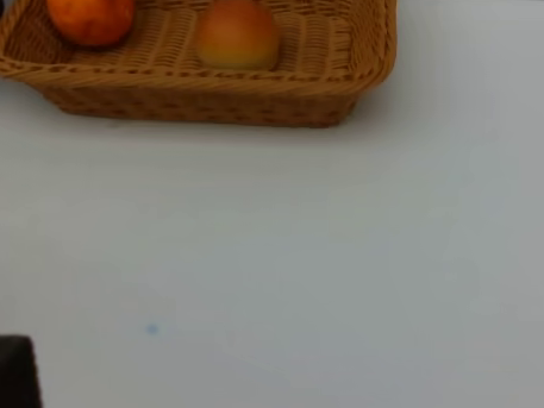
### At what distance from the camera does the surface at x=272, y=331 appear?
roughly 42.7 centimeters

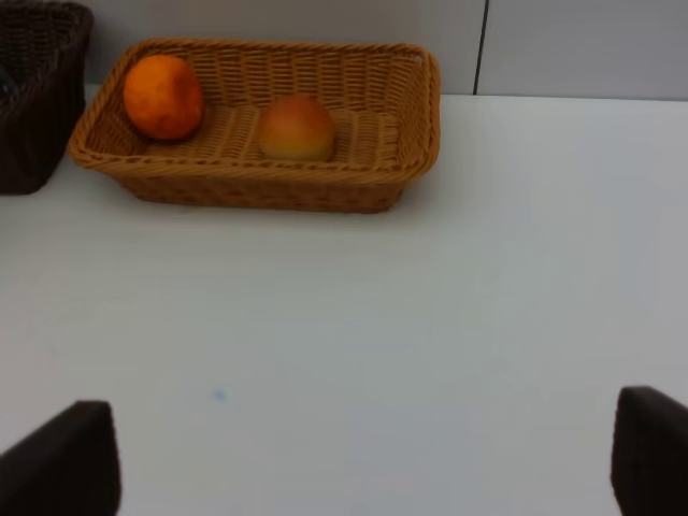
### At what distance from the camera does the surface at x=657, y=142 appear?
roughly 59.6 centimeters

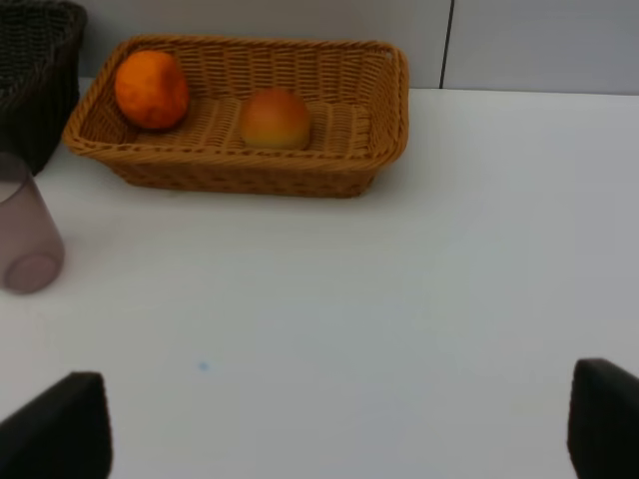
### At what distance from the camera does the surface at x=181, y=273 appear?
roughly 49.0 centimeters

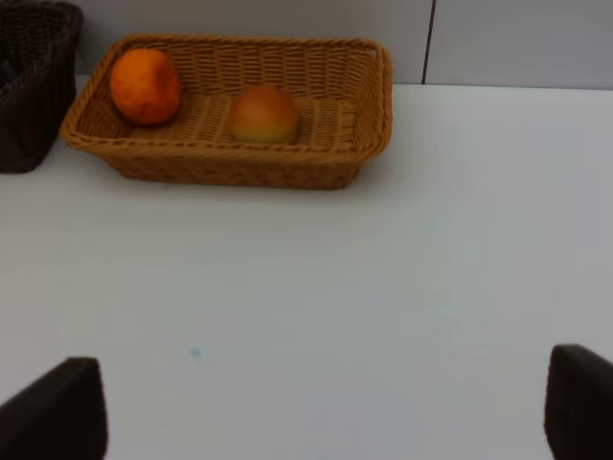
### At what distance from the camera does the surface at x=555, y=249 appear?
roughly 48.5 centimeters

